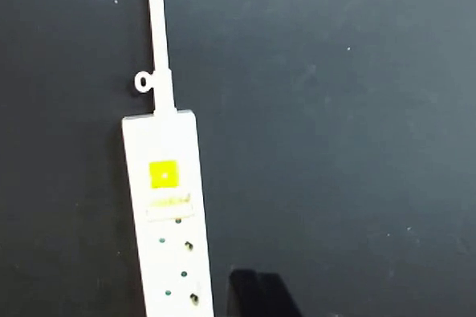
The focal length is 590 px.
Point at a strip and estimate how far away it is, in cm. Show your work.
Position in the image: (168, 264)
Edges: (124, 151), (198, 144)
Size in the image = sqrt((198 - 124)^2 + (151 - 144)^2) = 74 px
True size ≈ 5.4 cm
Depth = focal length * true size / size in the image = 590 * 5.4 / 74 = 43.1 cm
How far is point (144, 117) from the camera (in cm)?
42.9
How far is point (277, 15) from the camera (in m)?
0.417
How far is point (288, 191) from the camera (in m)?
0.454
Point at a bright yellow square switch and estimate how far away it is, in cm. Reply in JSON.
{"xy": [164, 174], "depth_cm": 43.7}
